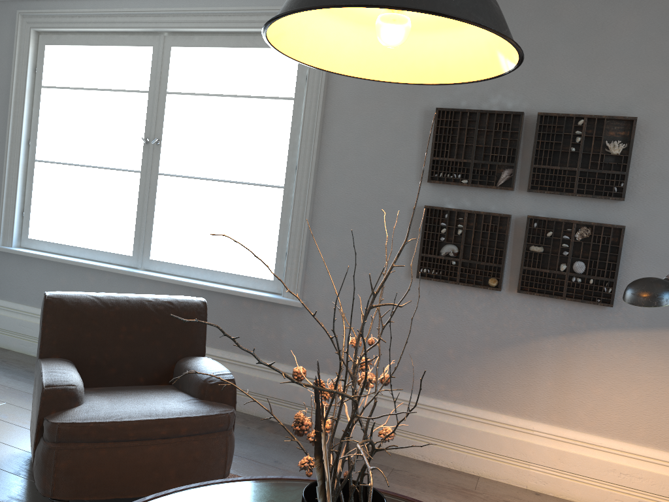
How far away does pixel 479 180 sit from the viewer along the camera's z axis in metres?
3.14

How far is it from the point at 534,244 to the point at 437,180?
622 mm

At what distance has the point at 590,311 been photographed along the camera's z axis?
9.87 feet

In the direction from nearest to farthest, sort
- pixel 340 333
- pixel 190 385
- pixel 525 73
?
pixel 190 385 < pixel 525 73 < pixel 340 333

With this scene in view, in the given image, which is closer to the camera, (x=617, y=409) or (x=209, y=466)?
(x=209, y=466)

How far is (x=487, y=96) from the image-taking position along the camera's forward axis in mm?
3182

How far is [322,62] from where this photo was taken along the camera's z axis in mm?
1326

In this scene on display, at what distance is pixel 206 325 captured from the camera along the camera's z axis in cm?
309

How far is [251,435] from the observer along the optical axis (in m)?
3.36

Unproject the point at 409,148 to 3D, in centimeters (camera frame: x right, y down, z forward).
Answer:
(43, -57, 334)

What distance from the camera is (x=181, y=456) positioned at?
233cm

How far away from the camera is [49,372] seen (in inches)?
93.9

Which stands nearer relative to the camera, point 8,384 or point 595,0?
point 595,0

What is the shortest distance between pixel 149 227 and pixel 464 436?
2486 mm

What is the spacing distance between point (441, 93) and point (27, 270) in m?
3.33

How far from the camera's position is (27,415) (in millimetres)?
3263

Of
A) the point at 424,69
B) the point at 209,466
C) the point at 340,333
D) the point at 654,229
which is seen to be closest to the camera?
the point at 424,69

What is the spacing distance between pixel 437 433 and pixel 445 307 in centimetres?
71

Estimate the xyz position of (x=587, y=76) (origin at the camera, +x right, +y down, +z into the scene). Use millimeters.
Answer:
(1308, -886, 3001)

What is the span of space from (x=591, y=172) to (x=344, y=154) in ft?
4.49

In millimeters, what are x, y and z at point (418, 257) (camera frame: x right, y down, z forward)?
(482, 57, 3330)

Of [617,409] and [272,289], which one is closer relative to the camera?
[617,409]

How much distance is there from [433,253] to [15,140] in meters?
3.31
